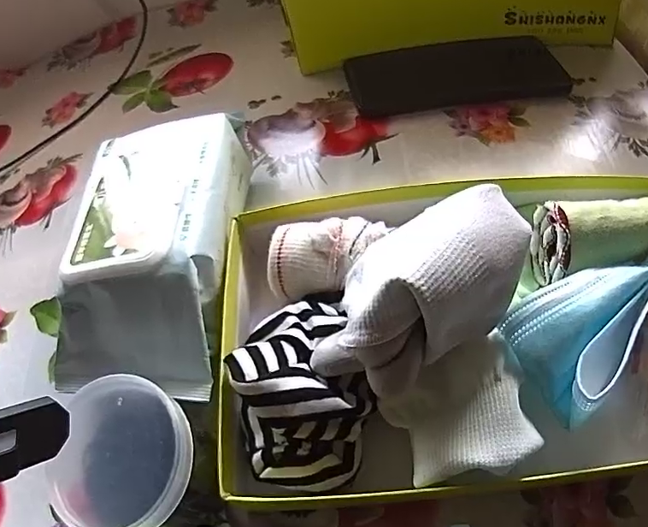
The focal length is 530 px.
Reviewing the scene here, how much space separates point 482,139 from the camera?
33.8 centimetres

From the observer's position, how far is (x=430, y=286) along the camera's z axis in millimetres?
175

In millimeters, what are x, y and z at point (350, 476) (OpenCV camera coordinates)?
(12, 91, 211)

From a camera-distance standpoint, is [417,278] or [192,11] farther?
[192,11]

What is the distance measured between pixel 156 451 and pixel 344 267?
0.117m

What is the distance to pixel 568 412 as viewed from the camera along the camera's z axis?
0.634 ft

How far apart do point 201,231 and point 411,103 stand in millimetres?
188

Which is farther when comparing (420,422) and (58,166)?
(58,166)

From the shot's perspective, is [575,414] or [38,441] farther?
[575,414]

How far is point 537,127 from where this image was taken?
1.114 ft

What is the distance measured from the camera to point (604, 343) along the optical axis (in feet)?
0.625

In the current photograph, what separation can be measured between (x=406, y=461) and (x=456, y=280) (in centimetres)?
9.1

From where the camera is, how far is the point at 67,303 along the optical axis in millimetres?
246

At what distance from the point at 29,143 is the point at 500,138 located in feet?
1.377

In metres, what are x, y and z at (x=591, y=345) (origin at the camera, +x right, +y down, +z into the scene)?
(0.107, 0.028, 0.191)

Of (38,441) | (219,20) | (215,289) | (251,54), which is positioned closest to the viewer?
(38,441)

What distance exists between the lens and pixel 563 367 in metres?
0.195

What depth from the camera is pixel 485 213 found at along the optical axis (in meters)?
0.195

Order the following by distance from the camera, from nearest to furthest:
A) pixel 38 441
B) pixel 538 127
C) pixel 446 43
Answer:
pixel 38 441 < pixel 538 127 < pixel 446 43

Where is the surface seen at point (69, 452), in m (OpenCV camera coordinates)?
(-0.111, 0.075, 0.196)

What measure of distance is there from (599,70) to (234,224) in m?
0.322

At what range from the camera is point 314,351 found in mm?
223

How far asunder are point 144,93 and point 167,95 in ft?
0.097
